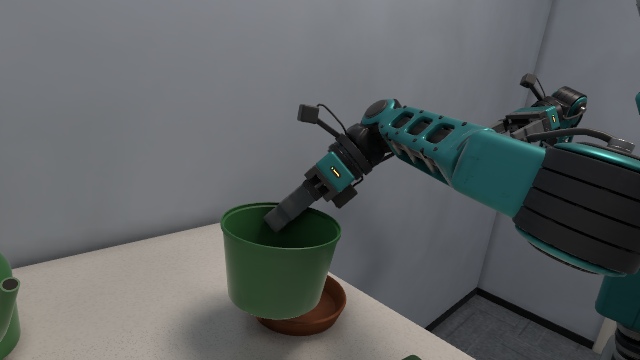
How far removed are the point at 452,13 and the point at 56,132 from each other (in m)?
1.23

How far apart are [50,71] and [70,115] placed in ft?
0.22

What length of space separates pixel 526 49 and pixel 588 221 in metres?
1.99

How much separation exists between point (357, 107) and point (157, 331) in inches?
30.77

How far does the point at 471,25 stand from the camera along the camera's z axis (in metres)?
1.43

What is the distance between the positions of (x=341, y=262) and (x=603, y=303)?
724mm

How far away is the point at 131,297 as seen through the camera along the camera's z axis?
0.55 meters

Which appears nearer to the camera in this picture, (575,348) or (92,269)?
(92,269)

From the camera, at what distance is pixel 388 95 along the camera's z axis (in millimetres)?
1173

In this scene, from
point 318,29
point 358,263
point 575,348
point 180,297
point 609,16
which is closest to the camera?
point 180,297

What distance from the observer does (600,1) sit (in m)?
1.85

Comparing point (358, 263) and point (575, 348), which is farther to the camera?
point (575, 348)

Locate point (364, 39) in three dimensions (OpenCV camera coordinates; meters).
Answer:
(0.120, -0.379, 1.023)

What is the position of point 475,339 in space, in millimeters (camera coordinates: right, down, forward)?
(822, 843, 2004)

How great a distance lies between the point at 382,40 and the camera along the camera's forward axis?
1079 millimetres

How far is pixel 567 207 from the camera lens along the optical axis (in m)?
0.26

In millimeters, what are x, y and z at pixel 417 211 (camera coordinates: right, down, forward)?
(396, 128, 1539)

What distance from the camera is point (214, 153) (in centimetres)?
78.9

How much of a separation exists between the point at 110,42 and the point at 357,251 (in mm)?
954

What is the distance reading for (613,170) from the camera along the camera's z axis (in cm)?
24.4

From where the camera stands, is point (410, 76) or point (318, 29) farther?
point (410, 76)

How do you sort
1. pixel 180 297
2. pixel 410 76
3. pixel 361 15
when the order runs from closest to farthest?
pixel 180 297, pixel 361 15, pixel 410 76

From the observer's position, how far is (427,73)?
130.0 cm
